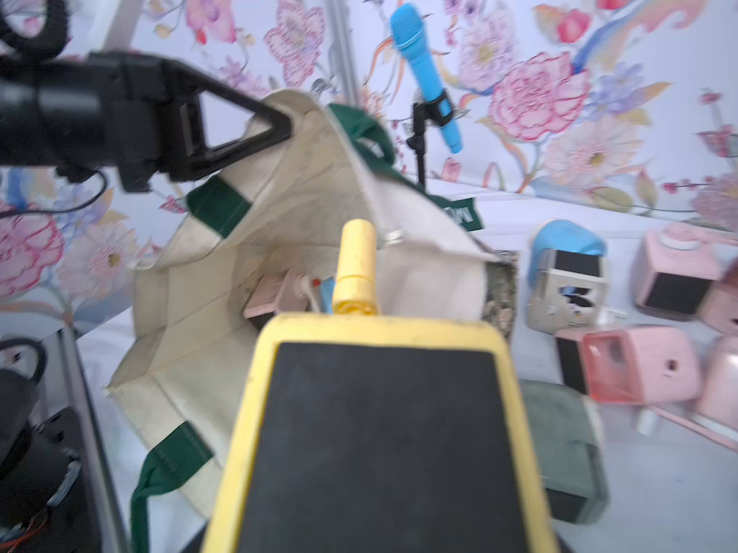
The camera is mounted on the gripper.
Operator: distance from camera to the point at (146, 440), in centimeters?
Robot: 26.8cm
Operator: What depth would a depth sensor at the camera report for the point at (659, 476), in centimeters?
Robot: 24.9cm
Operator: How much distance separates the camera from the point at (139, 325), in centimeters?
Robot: 26.9cm
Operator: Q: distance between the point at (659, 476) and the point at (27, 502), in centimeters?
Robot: 54.8cm
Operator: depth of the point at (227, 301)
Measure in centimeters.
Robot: 35.8cm
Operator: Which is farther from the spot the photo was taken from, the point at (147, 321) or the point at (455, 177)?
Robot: The point at (455, 177)
